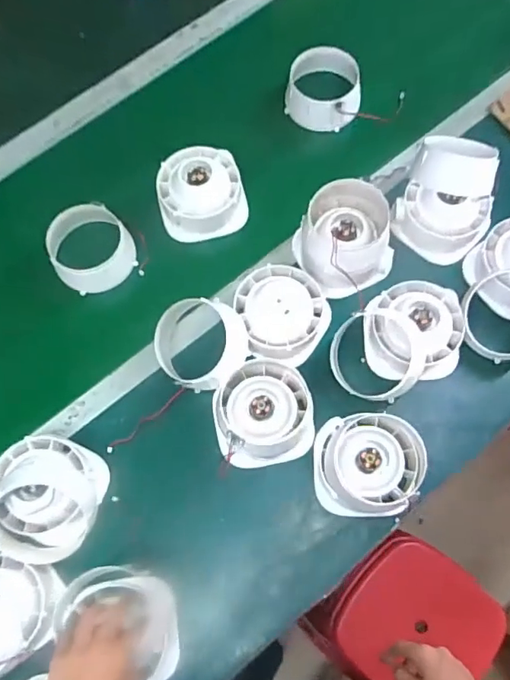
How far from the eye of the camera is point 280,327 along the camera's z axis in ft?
2.45

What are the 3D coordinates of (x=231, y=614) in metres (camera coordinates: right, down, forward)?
(-0.029, 0.364, 0.619)

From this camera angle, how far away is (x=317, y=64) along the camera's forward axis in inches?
35.73

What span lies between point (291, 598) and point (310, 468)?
0.17m

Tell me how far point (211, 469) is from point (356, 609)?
445mm

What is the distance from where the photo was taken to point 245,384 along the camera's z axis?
69.9 centimetres

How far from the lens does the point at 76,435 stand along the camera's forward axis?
2.390 feet

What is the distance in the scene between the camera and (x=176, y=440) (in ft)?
2.36

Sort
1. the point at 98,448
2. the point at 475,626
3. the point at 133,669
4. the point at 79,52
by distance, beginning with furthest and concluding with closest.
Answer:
the point at 79,52 → the point at 475,626 → the point at 98,448 → the point at 133,669

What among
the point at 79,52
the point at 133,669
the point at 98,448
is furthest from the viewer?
the point at 79,52

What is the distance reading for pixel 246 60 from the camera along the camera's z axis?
93.8cm

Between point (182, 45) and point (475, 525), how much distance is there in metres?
1.28

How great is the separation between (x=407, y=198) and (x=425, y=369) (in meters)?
0.27

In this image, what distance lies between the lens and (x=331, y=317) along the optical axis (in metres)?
0.79

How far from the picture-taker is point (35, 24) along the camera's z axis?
1.04m

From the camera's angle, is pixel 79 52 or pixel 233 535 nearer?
pixel 233 535

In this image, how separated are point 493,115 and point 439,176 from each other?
0.21m

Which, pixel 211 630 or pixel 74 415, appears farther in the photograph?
pixel 74 415

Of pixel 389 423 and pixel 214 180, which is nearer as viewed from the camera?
pixel 389 423

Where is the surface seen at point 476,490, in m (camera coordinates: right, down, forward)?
(0.611, 0.421, 1.319)

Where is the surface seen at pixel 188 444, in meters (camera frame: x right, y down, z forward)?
(-0.091, 0.156, 0.712)

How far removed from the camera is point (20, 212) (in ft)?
3.14

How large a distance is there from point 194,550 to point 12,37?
93.4 cm
